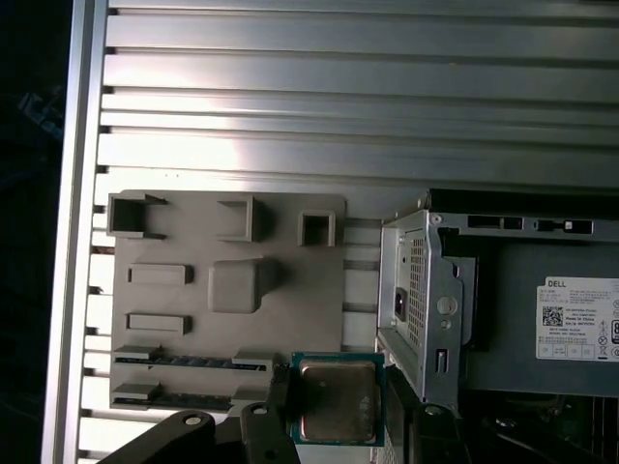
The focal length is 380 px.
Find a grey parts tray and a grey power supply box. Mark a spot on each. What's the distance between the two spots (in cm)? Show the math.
Grey parts tray: at (228, 279), depth: about 21.8 cm
Grey power supply box: at (504, 295), depth: about 19.7 cm
Gap across the image: about 14.7 cm
Depth gap = 21.8 - 19.7 = 2.1 cm
Total distance = sqrt(gap across the image^2 + depth gap^2) = sqrt(14.7^2 + 2.1^2) = 14.8 cm
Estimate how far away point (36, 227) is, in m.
1.239
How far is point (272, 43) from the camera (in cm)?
37.1
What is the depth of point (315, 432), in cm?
15.1
